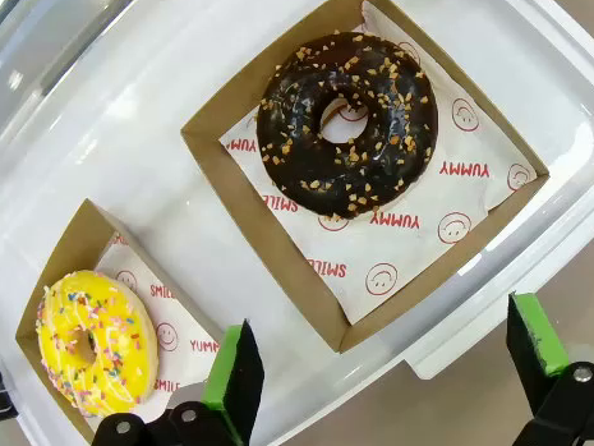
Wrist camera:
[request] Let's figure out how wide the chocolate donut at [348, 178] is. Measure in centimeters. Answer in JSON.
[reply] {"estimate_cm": 9.0}
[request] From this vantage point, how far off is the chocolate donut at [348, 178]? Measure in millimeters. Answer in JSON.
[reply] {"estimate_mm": 212}
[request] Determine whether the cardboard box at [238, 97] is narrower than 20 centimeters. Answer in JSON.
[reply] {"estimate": true}
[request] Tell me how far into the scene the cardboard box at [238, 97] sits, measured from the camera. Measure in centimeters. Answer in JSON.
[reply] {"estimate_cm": 24.4}
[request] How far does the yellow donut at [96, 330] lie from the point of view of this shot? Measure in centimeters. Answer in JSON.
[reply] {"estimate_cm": 22.4}
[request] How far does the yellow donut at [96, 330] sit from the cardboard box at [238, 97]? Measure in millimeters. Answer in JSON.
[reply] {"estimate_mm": 158}
